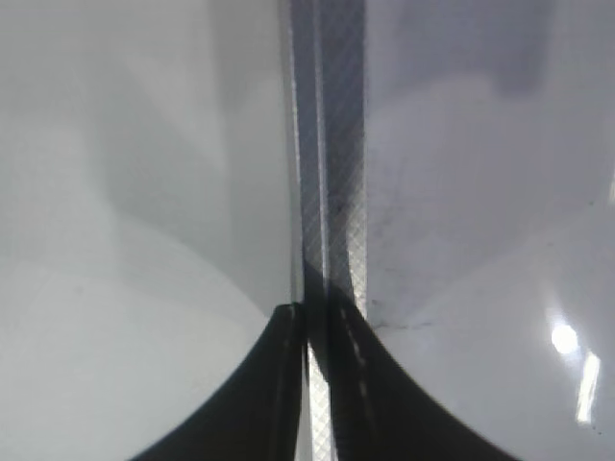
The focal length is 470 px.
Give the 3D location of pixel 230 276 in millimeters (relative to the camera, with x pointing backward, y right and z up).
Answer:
(-126, -21, -16)

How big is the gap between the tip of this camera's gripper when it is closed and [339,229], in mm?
29

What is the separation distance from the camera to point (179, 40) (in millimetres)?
104

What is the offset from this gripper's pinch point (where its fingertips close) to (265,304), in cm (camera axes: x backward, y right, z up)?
(-1.0, -1.4, 0.7)

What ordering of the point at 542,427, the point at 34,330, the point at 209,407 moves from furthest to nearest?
the point at 542,427 → the point at 34,330 → the point at 209,407

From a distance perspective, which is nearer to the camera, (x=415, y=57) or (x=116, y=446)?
(x=415, y=57)

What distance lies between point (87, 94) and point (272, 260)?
0.059 meters

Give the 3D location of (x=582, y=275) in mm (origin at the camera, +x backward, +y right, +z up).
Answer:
(-137, 79, -17)

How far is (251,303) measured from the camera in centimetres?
13.0

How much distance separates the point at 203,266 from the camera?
0.407 feet

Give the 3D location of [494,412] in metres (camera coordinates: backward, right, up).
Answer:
(-0.150, 0.059, -0.062)

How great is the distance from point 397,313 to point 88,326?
0.084 meters

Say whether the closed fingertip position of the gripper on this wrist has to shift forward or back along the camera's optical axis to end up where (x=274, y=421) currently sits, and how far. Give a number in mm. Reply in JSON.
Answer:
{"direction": "back", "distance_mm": 50}

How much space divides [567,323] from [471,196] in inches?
2.11

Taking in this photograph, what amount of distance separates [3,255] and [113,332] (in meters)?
0.033

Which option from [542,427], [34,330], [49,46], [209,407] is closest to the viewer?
[209,407]

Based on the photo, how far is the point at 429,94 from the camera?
11.4 cm

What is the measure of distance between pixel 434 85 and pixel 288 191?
0.143 ft

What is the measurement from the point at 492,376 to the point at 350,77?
0.329 feet

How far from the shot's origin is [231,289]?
127 mm

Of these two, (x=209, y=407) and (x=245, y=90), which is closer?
(x=209, y=407)

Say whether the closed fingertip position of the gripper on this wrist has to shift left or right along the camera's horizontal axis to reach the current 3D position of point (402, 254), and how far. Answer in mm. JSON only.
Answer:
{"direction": "right", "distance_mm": 23}

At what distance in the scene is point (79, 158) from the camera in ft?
0.363

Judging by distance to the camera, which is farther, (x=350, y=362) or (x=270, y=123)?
(x=270, y=123)

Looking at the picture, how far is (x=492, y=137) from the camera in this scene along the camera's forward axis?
120 mm

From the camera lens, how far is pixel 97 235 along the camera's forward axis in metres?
0.118

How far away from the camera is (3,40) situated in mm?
101
